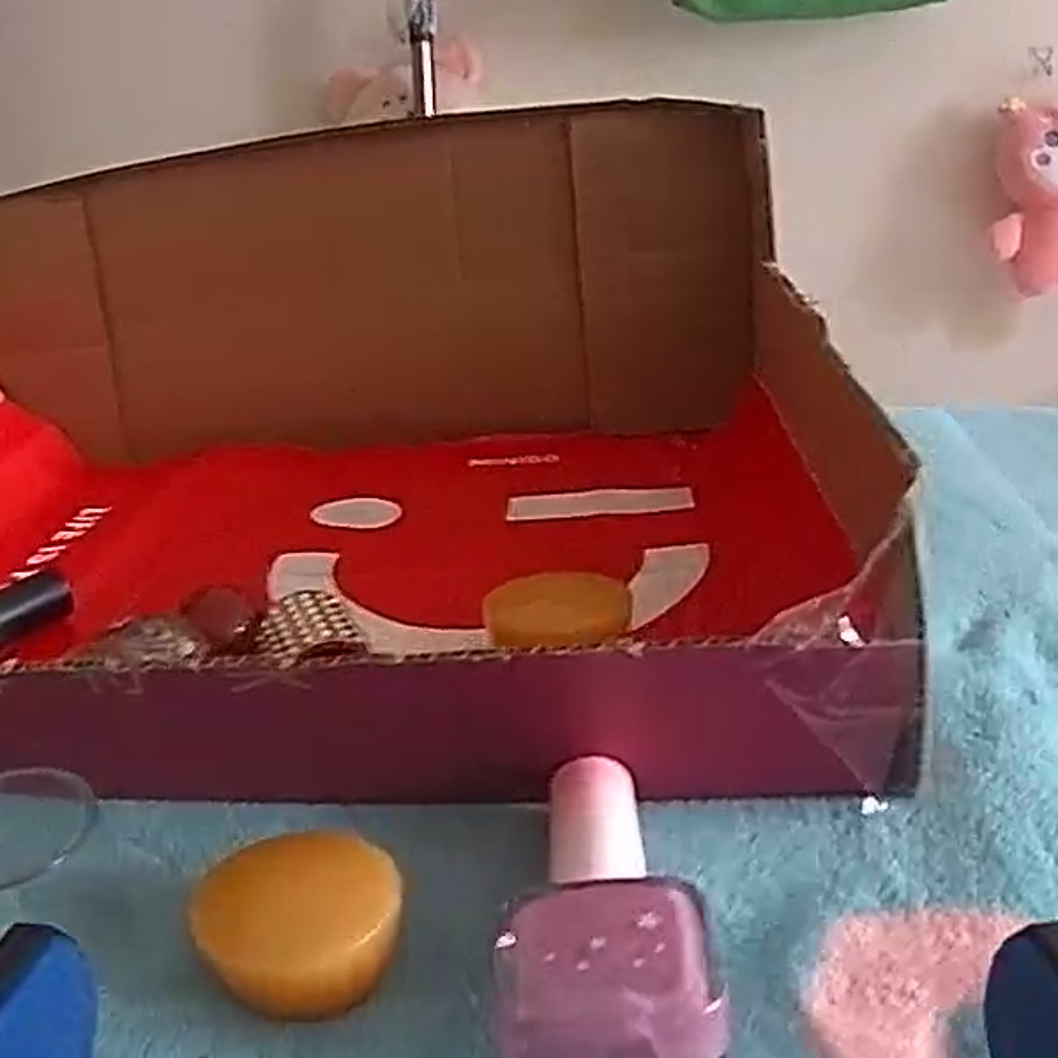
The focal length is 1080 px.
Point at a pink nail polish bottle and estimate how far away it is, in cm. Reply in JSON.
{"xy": [608, 959], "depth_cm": 15.9}
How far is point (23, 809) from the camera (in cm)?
23.4
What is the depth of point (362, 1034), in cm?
17.0
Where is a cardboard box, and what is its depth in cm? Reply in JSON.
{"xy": [267, 758], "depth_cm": 22.1}
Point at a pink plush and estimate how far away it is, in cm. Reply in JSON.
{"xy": [1057, 196], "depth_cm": 103.4}
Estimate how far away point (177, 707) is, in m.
0.211
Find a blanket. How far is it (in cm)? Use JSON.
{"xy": [894, 993], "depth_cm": 16.7}
